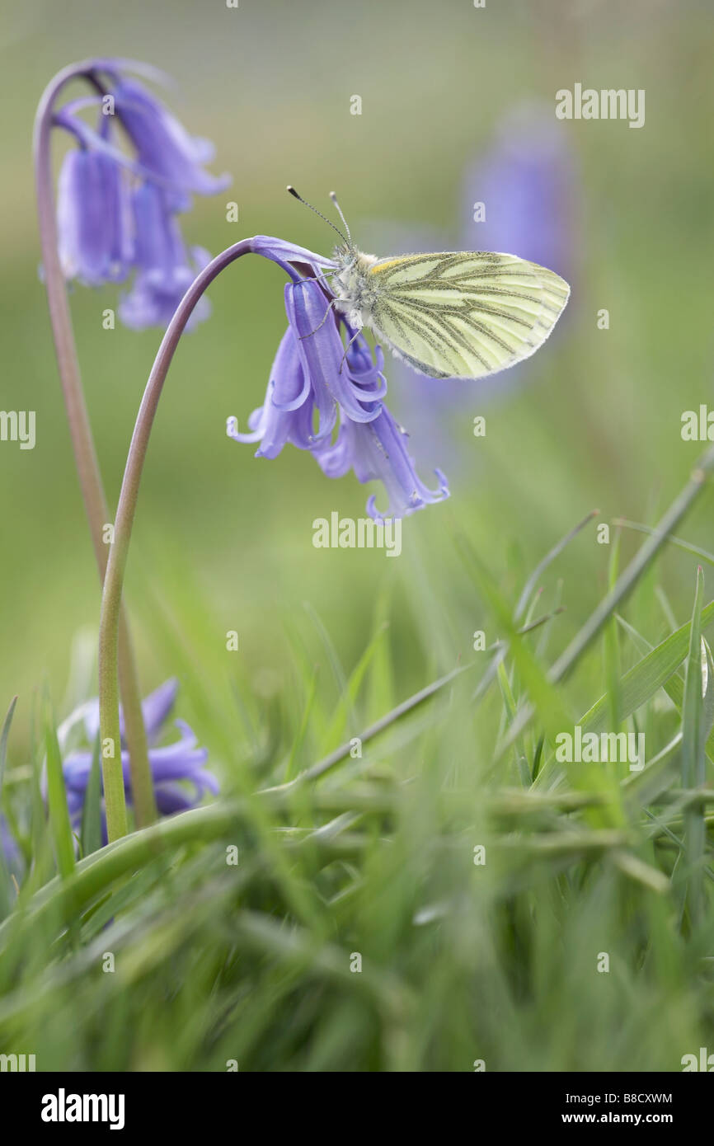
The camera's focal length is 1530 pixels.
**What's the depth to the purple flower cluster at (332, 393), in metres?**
0.17

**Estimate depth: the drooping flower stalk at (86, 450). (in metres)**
0.18

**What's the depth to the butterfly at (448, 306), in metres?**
0.19

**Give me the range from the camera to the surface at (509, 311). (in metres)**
0.19

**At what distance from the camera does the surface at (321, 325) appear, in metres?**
0.17

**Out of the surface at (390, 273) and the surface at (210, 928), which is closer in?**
surface at (210, 928)

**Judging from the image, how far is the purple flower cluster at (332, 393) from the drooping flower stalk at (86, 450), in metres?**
0.03

